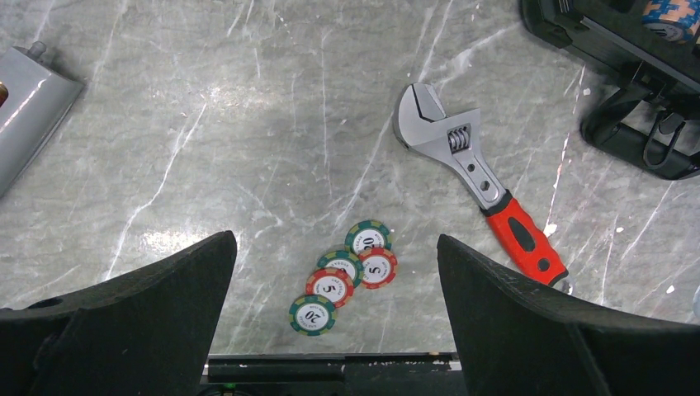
### Checking: how far is the table at (x=248, y=124) from the point at (x=316, y=347)?
A. 19.8 cm
B. 10.6 cm
A

### Let me check the distance from the point at (x=70, y=289) to the point at (x=97, y=256).
A. 0.9 cm
B. 3.3 cm
C. 1.7 cm
B

### Could you tell me how far apart the point at (x=369, y=103) and the point at (x=659, y=68) really are?
A. 34.1 cm
B. 21.3 cm
C. 54.7 cm
B

### Depth of the point at (x=76, y=299) from the viewer?
A. 7.7 cm
B. 4.1 cm
C. 14.5 cm
A

### How far does the camera sit from the table at (x=248, y=124)?
A. 15.6 cm
B. 26.2 cm
B

